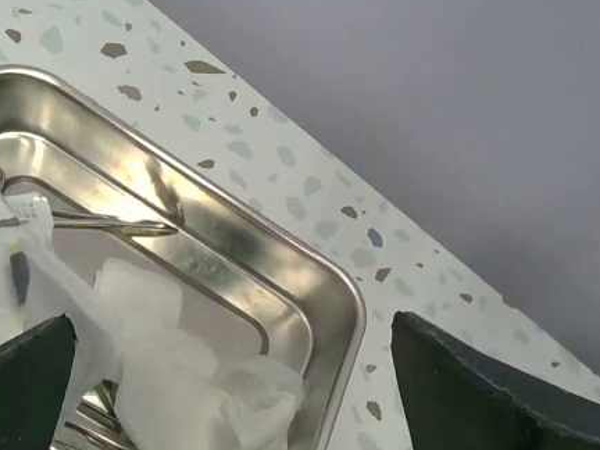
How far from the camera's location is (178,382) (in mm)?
251

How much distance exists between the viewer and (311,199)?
15.40 inches

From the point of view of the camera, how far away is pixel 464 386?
10.0cm

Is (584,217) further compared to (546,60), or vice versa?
(584,217)

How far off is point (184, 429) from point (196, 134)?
0.20m

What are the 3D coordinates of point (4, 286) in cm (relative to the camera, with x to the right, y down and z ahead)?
(-14.0, 2.9, 24.5)

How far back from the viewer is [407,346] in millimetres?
135

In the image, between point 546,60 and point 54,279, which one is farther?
point 546,60

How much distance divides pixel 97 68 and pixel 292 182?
0.508 ft

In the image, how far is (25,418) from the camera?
0.11 metres

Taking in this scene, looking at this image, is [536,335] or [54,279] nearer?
[54,279]

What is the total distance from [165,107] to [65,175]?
0.10 meters

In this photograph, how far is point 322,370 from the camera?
29.6 centimetres

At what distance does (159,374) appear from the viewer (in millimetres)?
248

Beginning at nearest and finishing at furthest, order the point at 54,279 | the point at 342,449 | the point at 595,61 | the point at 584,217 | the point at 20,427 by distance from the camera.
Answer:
the point at 20,427 → the point at 54,279 → the point at 342,449 → the point at 595,61 → the point at 584,217

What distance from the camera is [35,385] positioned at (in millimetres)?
116

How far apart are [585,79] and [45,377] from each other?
36.3 centimetres

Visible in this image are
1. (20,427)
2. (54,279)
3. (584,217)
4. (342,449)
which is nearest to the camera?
(20,427)

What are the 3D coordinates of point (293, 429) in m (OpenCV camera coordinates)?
(-0.003, 0.104, 0.273)

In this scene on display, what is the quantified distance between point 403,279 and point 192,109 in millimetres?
194

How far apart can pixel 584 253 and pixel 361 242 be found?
0.583 feet

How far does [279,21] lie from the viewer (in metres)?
0.42

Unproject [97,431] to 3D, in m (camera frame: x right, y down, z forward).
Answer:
(-0.094, 0.096, 0.243)
